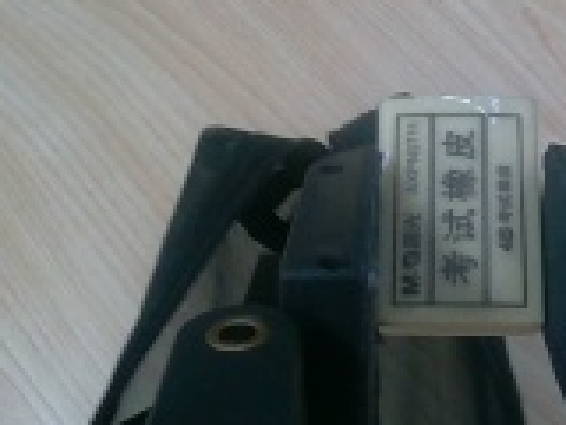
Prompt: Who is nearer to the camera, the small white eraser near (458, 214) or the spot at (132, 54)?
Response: the small white eraser near (458, 214)

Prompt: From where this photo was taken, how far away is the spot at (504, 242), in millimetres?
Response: ~103 mm

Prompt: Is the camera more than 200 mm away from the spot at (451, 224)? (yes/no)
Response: no

